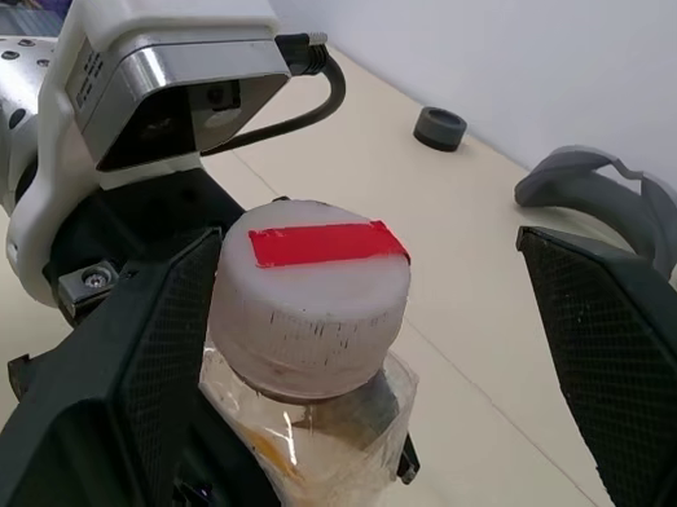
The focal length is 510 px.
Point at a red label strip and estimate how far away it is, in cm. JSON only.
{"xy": [359, 241], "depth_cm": 11.3}
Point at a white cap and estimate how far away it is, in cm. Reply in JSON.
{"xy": [307, 331], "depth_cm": 9.6}
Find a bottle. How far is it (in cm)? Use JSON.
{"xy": [304, 378], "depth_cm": 10.2}
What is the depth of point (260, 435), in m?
0.106
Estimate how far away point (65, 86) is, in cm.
11.9
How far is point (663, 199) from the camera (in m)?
0.472
